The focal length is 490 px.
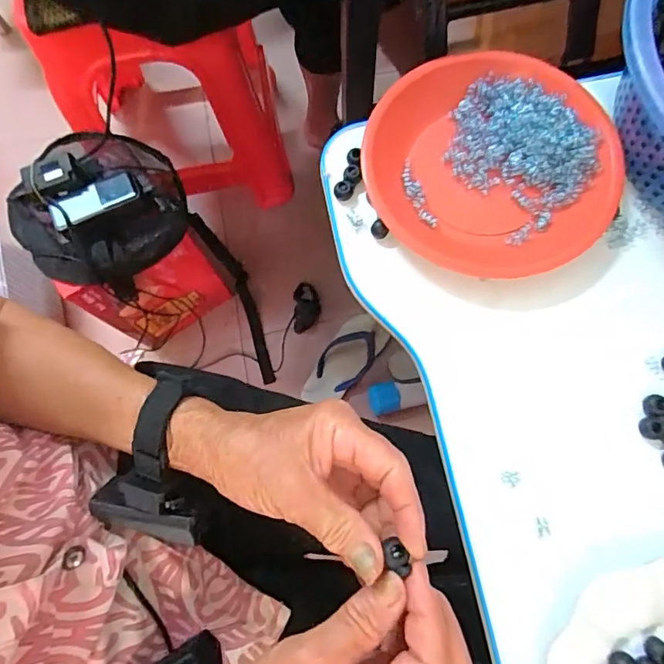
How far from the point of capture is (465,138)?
0.405m

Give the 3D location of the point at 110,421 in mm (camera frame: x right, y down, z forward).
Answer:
(-144, 58, 318)

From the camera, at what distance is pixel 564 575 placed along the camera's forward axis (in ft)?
1.035

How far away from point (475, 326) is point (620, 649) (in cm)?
22.6

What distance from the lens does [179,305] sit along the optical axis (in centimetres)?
91.9

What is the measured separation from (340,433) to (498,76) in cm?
33.0

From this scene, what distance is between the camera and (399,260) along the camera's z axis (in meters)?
0.394

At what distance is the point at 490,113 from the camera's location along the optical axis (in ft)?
1.331

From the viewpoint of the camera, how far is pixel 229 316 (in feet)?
3.376

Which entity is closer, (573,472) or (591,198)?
(573,472)

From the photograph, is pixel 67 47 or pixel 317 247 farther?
pixel 317 247

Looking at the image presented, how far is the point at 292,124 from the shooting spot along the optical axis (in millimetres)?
1159

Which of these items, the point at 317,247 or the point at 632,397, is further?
the point at 317,247

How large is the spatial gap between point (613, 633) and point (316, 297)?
2.556 feet

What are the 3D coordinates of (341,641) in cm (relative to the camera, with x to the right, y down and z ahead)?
(0.5, 14.9, 23.6)

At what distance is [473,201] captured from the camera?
398 mm

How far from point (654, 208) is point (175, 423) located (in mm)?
392

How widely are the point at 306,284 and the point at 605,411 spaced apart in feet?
2.459

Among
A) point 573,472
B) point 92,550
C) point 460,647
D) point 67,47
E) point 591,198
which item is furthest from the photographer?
point 67,47

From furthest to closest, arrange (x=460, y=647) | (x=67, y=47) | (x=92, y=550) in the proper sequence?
(x=67, y=47)
(x=92, y=550)
(x=460, y=647)

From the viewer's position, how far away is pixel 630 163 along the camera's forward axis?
37.9 cm

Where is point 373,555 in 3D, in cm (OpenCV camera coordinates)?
(2.1, 11.4, 25.1)

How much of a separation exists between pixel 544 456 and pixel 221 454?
0.748ft
